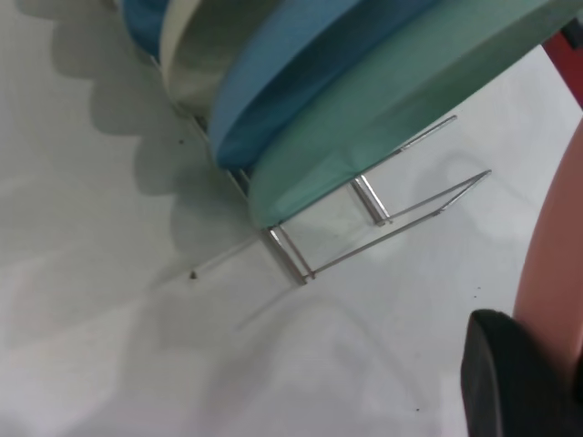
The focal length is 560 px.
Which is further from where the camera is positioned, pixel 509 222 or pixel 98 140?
pixel 509 222

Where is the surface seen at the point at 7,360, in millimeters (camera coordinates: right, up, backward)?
(-130, -61, -253)

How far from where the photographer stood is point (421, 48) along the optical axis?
0.191m

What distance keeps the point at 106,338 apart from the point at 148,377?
0.096 ft

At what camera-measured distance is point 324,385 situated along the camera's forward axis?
1.111 ft

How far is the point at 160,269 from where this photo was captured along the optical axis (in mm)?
303

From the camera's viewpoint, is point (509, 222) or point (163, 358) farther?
point (509, 222)

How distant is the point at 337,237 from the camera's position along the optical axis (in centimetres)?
37.8

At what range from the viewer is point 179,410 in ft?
0.945

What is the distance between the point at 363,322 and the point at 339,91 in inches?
7.76

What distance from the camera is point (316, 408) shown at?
33.1cm

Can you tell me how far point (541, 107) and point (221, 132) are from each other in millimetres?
429

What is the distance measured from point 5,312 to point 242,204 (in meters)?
0.141

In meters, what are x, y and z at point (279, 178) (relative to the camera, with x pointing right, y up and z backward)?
(-0.008, 0.020, -0.241)

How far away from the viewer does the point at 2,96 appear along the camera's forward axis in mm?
283

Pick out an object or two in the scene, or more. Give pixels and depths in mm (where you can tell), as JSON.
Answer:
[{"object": "teal-green plate", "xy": [382, 100], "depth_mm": 197}, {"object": "pink plate", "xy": [556, 254]}]

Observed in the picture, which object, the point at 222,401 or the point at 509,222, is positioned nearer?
the point at 222,401

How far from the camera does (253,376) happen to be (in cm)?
31.6
